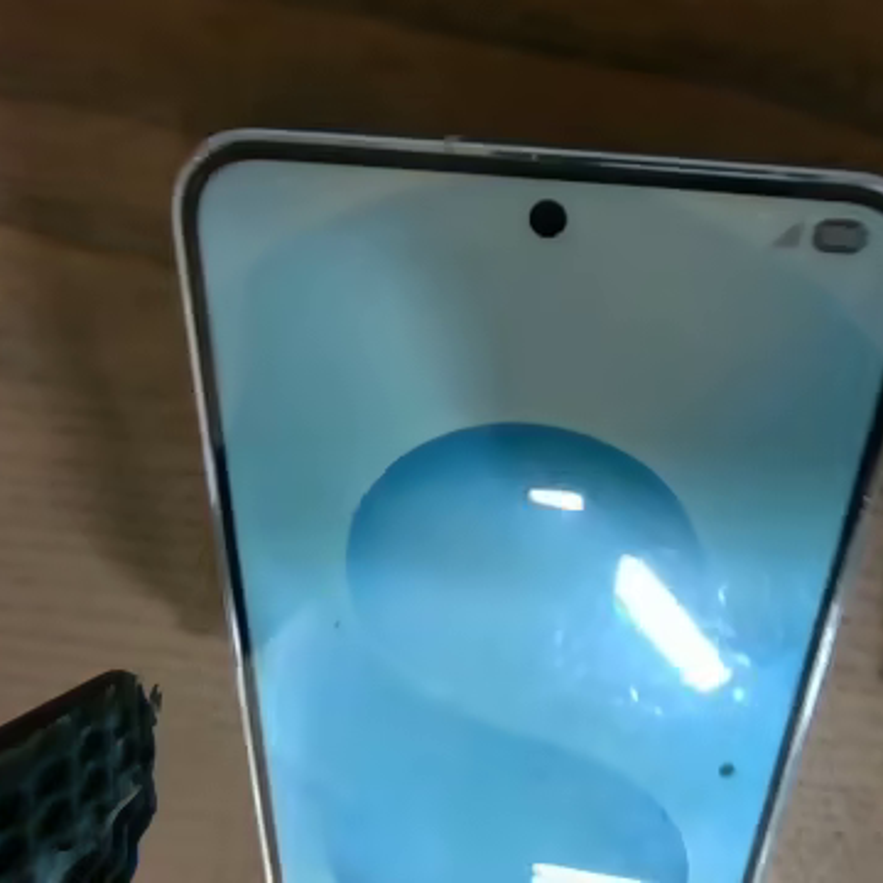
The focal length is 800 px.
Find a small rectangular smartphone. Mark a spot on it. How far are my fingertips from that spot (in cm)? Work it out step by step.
Where the fingertips would meet: at (520, 724), depth ≈ 9.5 cm
Small rectangular smartphone: at (553, 351), depth ≈ 7.8 cm
Forward = object depth − fingertip depth = 7.8 − 9.5 = -1.7 cm
Right of the fingertips ≈ 0.3 cm
Down from the fingertips ≈ -4.3 cm
Total distance = √(forward² + right² + down²) = √((-1.7)² + 0.3² + (-4.3)²) = 4.6 cm
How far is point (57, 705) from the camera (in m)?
0.082
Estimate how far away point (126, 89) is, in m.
0.077
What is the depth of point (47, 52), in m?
0.076
